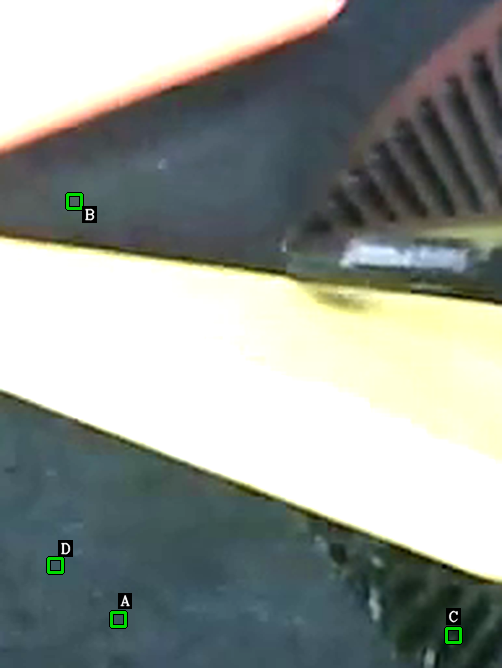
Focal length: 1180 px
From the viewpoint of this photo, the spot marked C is four inches away.
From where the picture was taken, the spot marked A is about five inches away.
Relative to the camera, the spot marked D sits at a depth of four inches.
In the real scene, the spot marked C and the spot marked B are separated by two inches, point to point.
